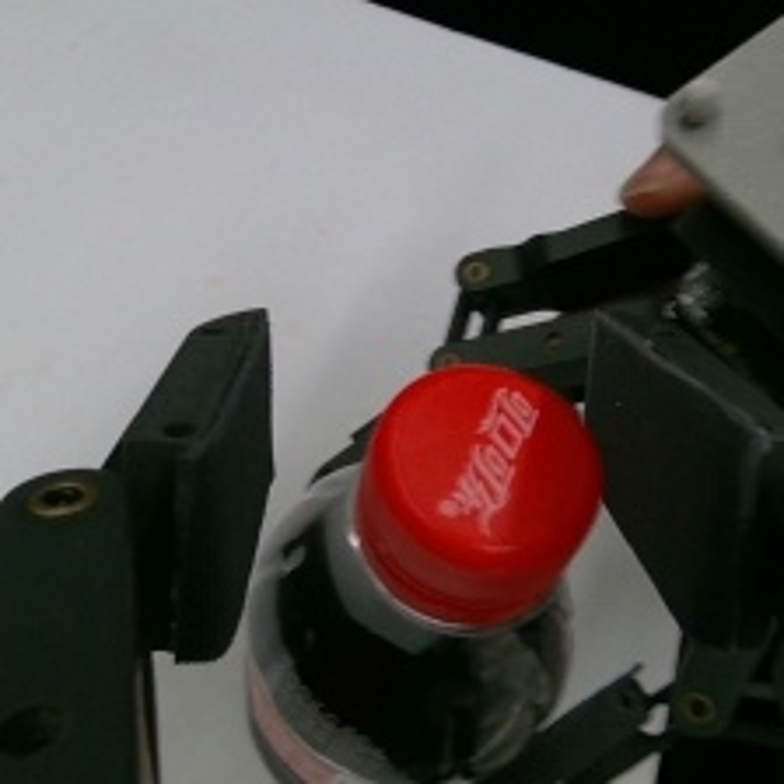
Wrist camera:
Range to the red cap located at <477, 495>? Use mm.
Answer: 101
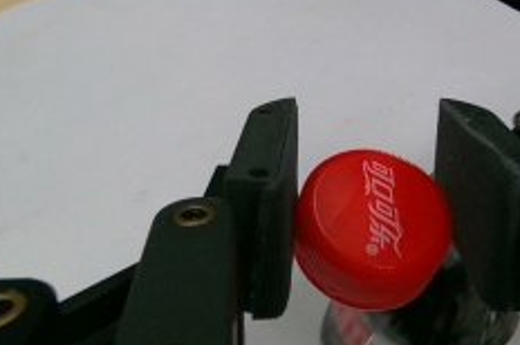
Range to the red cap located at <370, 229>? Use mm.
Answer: 88
